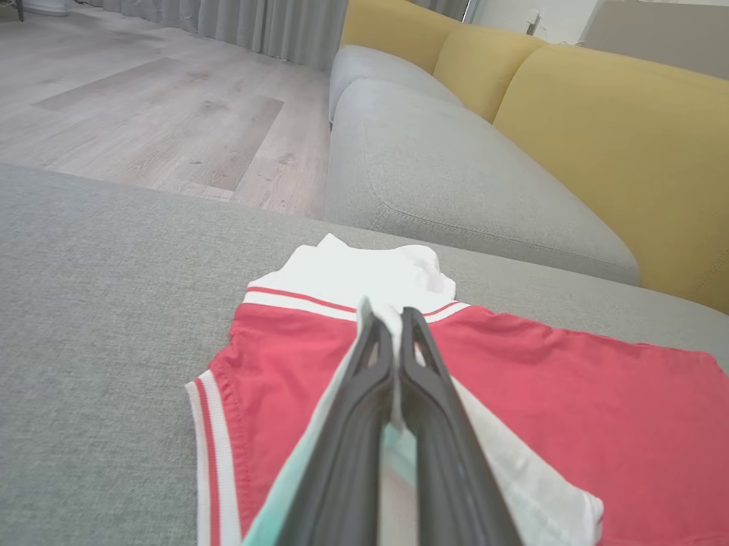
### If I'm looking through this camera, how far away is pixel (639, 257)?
70.5 cm or so.

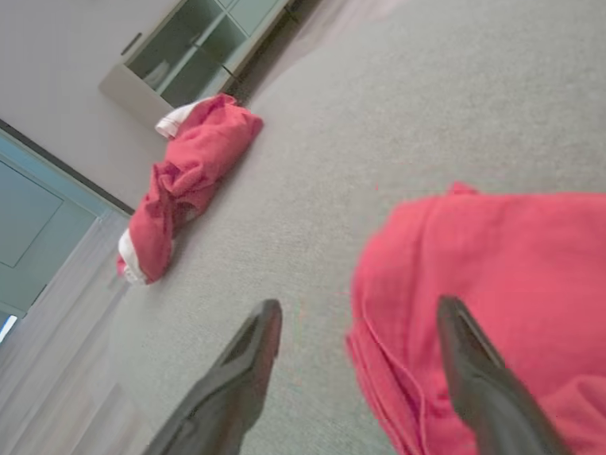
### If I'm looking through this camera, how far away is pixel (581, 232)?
11.2 cm or so.

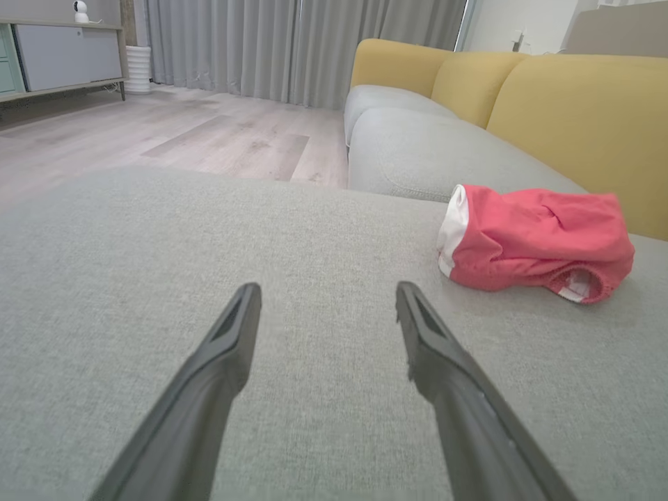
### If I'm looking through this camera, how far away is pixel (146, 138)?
186.4 cm or so.

